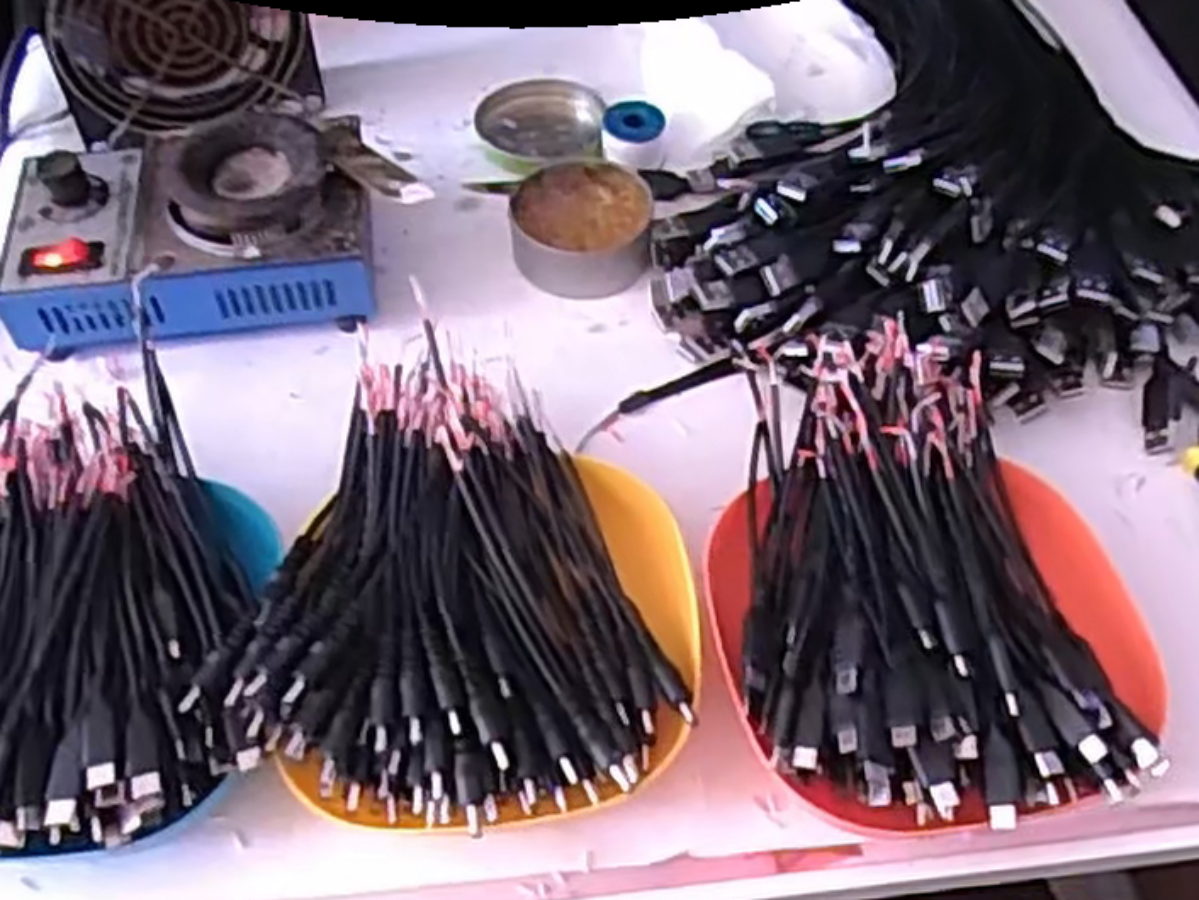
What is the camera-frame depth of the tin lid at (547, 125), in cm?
62.1
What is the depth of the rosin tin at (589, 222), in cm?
55.5
